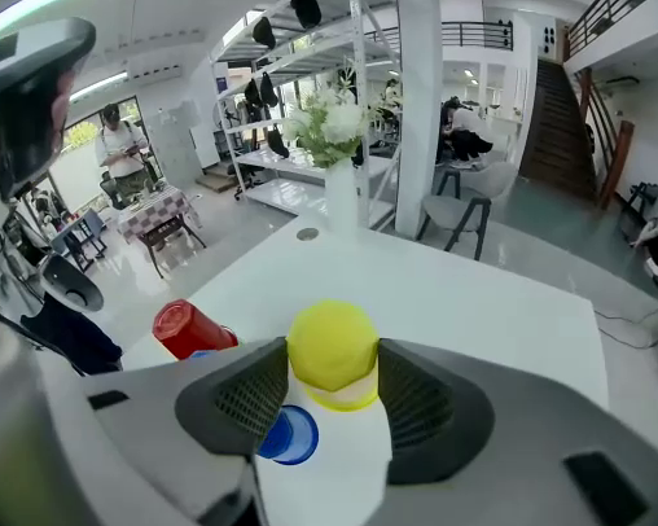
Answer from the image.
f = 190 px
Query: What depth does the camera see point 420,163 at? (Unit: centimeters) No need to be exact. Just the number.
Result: 127
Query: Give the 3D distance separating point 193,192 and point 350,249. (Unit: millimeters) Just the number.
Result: 4486
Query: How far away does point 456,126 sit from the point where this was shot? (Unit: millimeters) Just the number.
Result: 2017
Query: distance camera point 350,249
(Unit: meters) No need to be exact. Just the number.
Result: 0.45
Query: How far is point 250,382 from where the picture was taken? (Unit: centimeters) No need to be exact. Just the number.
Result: 8
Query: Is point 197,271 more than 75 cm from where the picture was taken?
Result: Yep
